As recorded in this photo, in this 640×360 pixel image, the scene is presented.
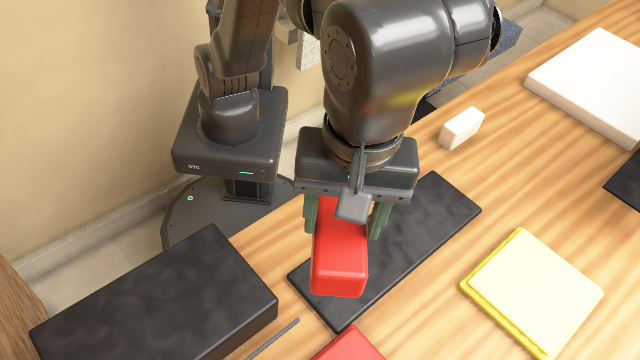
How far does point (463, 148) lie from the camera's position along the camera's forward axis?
4.082ft

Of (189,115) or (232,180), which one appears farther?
(232,180)

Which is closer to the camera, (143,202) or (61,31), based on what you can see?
(61,31)

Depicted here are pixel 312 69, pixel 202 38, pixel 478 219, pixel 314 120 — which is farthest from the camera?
pixel 314 120

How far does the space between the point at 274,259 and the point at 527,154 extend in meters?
0.758

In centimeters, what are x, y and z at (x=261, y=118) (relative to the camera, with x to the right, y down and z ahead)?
(-15.2, -16.0, 119.1)

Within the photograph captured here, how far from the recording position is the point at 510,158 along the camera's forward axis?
1237mm

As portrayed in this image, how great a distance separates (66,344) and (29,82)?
813 millimetres

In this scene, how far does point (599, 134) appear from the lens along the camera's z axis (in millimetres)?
1337

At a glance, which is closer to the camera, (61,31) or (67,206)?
(61,31)

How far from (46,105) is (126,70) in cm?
24.6

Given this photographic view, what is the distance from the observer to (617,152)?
129.4 cm

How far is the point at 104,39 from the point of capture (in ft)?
4.278

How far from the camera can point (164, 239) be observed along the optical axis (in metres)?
1.542

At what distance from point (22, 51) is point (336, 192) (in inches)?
44.50

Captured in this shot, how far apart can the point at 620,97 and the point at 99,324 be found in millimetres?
1493

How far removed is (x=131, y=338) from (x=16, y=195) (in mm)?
948

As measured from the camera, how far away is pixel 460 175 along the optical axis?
46.44 inches

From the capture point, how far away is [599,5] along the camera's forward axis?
3089 millimetres

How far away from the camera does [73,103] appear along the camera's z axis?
1365mm

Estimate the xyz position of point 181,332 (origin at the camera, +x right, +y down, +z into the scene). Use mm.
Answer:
(-234, 258, 776)

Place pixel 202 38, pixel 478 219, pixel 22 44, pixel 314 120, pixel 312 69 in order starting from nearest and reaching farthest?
pixel 478 219
pixel 22 44
pixel 202 38
pixel 312 69
pixel 314 120

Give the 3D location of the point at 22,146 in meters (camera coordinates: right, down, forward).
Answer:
(-0.870, -0.098, 1.342)
